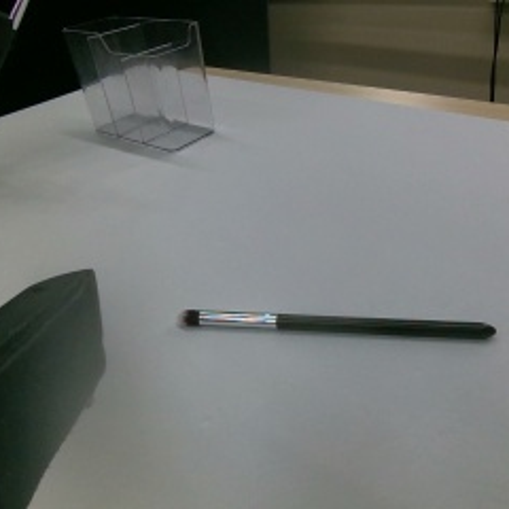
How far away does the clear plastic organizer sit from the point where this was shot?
Approximately 0.392 meters
